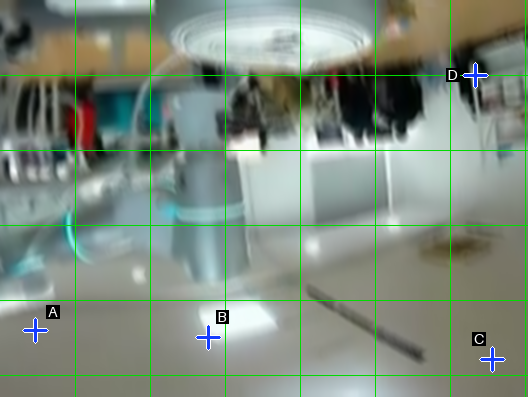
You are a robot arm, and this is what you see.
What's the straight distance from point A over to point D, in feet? 19.8 ft
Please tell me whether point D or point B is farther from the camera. point D
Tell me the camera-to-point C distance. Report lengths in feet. 6.5 ft
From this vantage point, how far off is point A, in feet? 9.6 ft
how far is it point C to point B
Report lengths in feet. 7.4 ft
